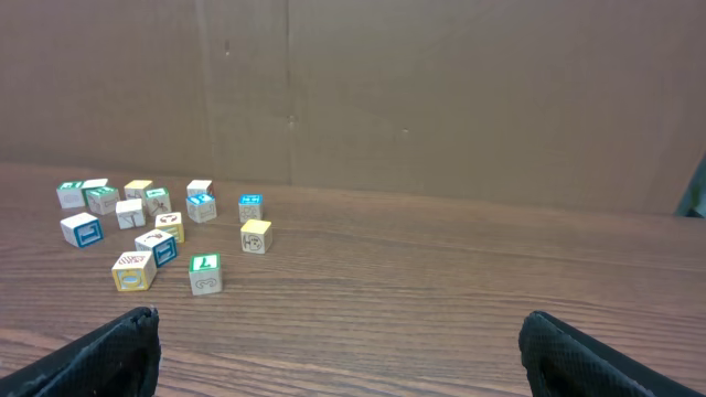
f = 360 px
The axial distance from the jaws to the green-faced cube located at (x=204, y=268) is 23.1 cm.
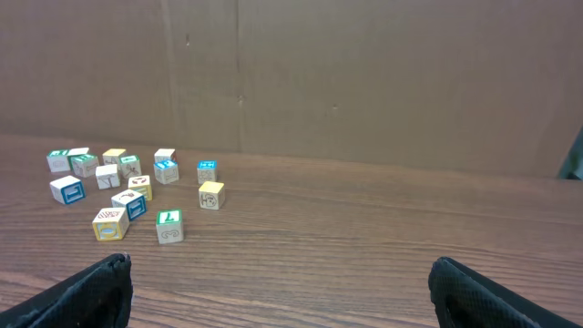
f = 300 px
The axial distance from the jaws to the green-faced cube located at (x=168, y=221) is 23.2 cm.
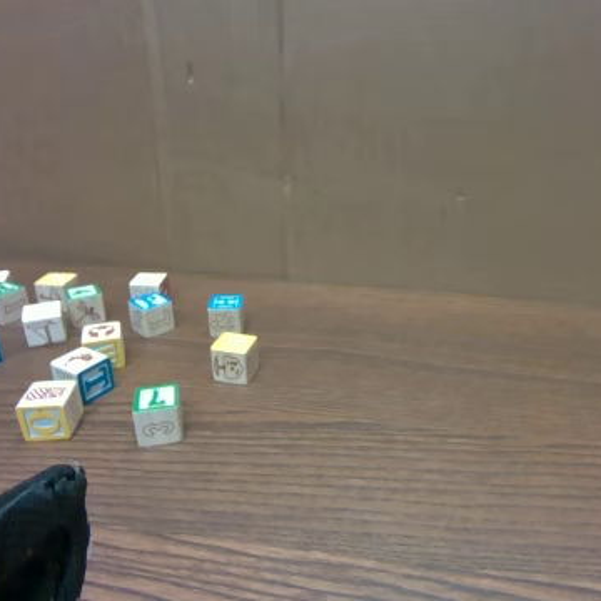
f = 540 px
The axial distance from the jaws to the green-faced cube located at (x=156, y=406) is 23.1 cm.
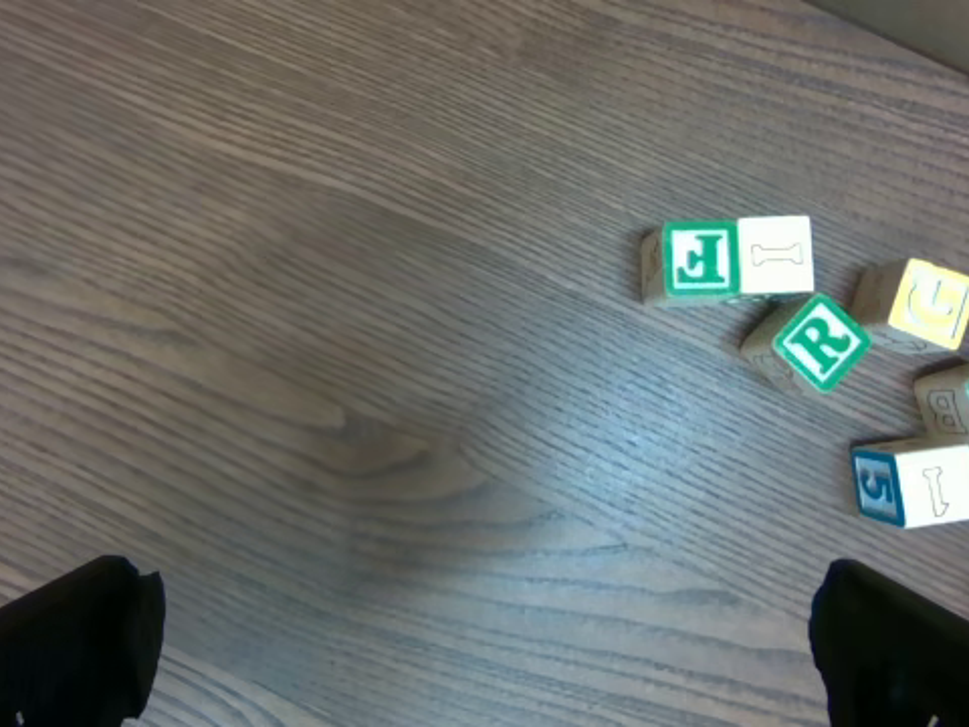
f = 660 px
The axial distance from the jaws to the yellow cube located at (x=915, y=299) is 17.3 cm.
